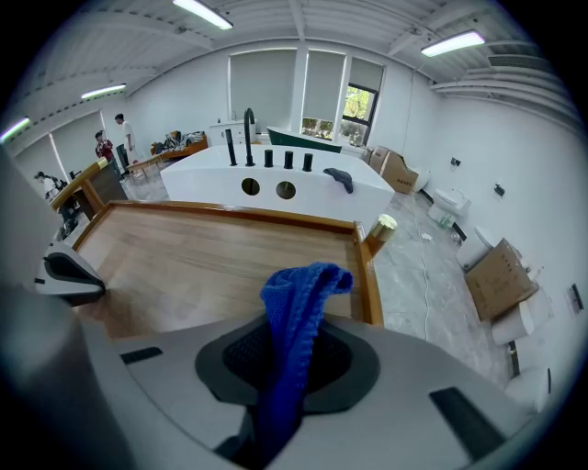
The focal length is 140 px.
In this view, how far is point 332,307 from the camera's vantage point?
12.0 centimetres

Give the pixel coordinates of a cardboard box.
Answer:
[500,275]

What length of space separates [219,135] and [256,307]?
3.806m

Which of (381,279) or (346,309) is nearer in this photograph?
(346,309)

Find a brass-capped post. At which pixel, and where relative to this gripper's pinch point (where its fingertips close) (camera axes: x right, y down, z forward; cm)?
(385,223), offset (10.8, -7.4, 2.5)

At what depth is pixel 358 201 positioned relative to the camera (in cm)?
69.9

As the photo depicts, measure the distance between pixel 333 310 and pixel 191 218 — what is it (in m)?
0.234

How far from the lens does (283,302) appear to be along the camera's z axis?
0.086 metres

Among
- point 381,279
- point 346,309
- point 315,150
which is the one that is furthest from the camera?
point 315,150

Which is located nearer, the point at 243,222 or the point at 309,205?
the point at 243,222

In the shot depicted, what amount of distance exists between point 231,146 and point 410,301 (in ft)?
4.965

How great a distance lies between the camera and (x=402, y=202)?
6.282 ft

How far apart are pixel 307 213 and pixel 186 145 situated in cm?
384.6

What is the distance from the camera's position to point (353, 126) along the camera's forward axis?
2.656 metres

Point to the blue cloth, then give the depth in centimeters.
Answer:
(299, 313), 7.2 centimeters

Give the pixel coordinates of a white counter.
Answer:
[277,180]

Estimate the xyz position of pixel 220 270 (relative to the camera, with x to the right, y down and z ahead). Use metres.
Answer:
(-0.076, 0.030, 0.141)

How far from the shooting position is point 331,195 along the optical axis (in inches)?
27.79

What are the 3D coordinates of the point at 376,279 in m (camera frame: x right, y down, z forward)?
(0.085, 0.036, 0.124)

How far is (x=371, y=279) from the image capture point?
123 mm

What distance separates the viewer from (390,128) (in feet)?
7.502
